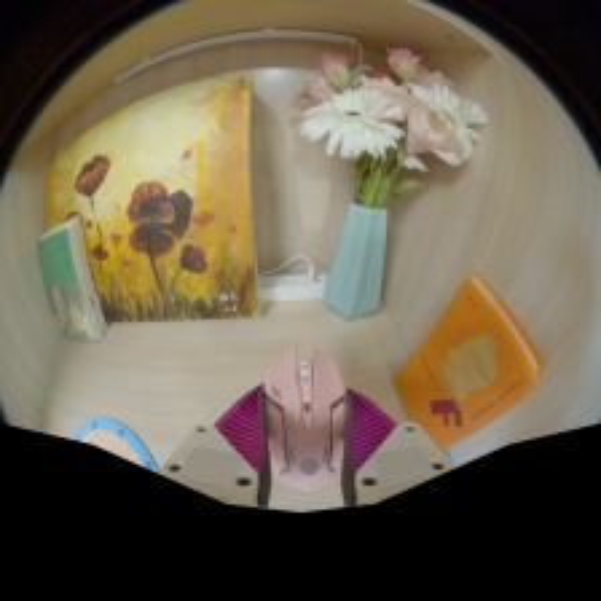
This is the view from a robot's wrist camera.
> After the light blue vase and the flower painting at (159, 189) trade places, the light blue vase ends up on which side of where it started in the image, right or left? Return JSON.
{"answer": "left"}
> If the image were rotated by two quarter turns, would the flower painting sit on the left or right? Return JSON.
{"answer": "right"}
